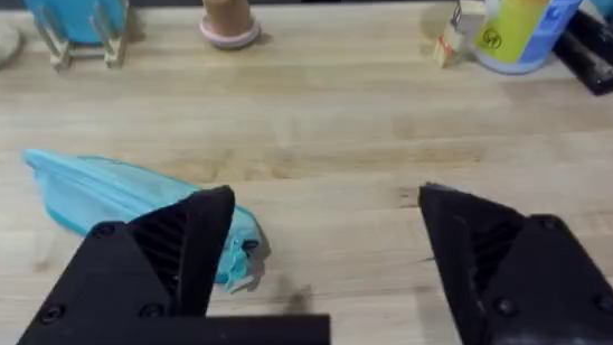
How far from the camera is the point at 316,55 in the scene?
22.42 inches

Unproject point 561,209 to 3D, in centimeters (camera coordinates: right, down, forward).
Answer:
(28.3, 4.2, 44.1)

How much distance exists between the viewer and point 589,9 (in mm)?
608

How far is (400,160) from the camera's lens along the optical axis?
0.476m

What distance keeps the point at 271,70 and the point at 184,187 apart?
0.237m

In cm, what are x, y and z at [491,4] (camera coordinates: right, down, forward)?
(23.0, -21.0, 49.5)

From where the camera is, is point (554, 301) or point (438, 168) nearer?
point (554, 301)

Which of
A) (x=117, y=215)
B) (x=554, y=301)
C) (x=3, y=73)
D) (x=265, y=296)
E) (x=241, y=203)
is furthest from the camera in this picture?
(x=3, y=73)

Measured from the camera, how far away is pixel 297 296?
15.60 inches

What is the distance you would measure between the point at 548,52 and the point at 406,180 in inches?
11.06

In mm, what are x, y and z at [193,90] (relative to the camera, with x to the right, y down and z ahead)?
(-145, -107, 535)

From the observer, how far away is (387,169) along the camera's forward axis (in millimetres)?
469

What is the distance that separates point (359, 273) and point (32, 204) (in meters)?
0.353

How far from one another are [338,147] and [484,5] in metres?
0.249

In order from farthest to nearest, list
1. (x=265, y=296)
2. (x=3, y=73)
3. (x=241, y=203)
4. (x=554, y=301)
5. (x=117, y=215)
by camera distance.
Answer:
(x=3, y=73), (x=241, y=203), (x=265, y=296), (x=117, y=215), (x=554, y=301)

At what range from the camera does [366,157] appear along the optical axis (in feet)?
1.571

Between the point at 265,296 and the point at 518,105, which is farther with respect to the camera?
the point at 518,105

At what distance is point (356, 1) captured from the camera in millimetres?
2012

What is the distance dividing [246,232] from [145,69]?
318 mm

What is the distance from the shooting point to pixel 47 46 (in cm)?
52.9

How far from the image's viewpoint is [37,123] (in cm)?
50.6

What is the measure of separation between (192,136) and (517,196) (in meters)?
0.383
